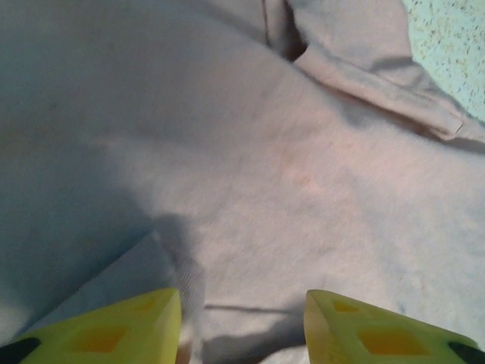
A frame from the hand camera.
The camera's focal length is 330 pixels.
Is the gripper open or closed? It is open.
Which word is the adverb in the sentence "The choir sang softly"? The adverb is "softly".
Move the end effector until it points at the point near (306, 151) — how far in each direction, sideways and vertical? 2.9 centimetres to the right; 1.7 centimetres up
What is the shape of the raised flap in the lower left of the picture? The flap is roughly triangular, with a pointed tip.
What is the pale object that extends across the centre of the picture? It is a piece of cloth.
